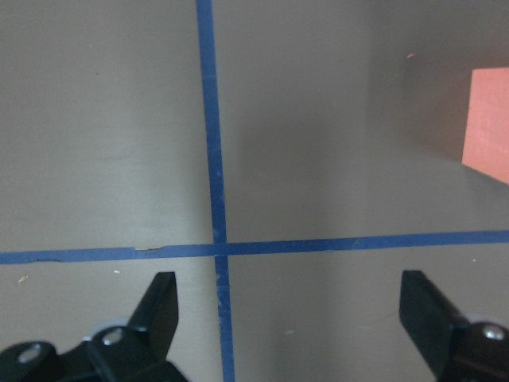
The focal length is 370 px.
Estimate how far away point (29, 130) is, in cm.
25.3
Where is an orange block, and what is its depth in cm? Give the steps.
Position in the image: (487, 138)
Opposite edges: (485, 69), (485, 173)
Apparent span = 173 - 69 = 104 px
Physical span ~ 6.6 cm
Distance from the camera = focal length * physical span / apparent span = 370 * 6.6 / 104 = 23.5 cm
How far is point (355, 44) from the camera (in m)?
0.24
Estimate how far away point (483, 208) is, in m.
0.27
